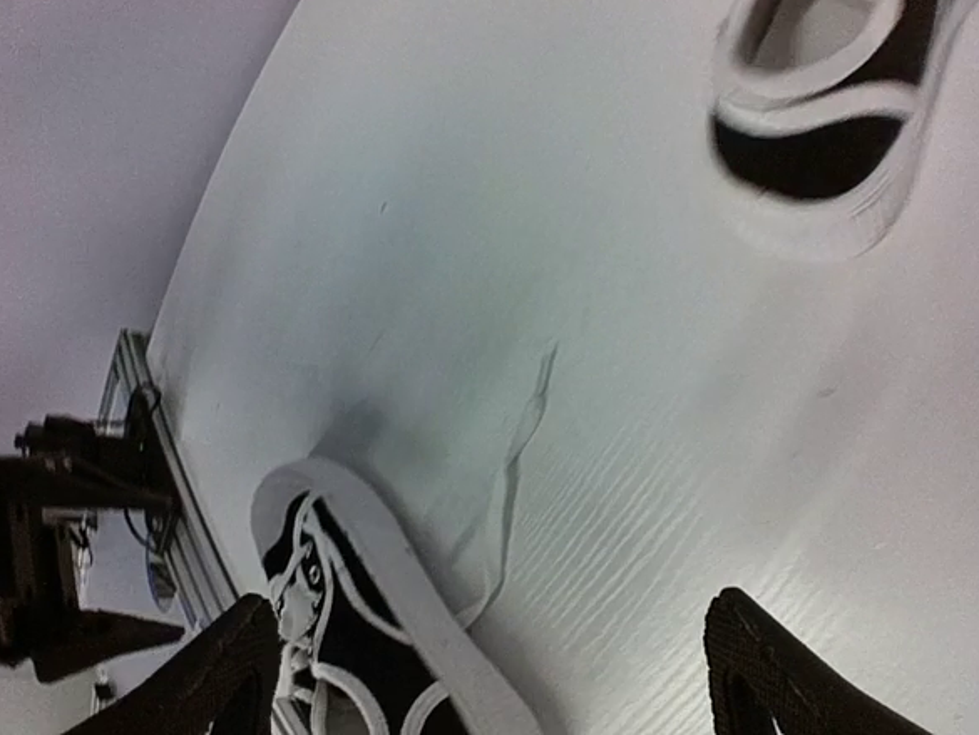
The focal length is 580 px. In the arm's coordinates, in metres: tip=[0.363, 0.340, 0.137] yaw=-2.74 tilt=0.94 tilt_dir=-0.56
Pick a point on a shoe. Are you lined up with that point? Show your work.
Shoe: at (845, 19)
Going straight down, the gripper lands at: (719, 541)
Gap right in the image ≈ 0.081 m
Gap up in the image ≈ 0.143 m
Image right, in the arm's axes = (cos(yaw), sin(yaw)) = (cos(-2.74), sin(-2.74)) = (-0.920, -0.391)
Image up, in the arm's axes = (-sin(yaw), cos(yaw)) = (0.391, -0.920)
Move = gap right · image right + gap up · image up = 0.081 · (-0.920, -0.391) + 0.143 · (0.391, -0.920) = (-0.019, -0.163) m
New position = tip + move = (0.363, 0.340) + (-0.019, -0.163) = (0.344, 0.177) m
Length of the move = √((-0.019)² + (-0.163)²) = 0.164 m
Lined up (within 0.02 m)? 0.164 ≥ 0.02, so no
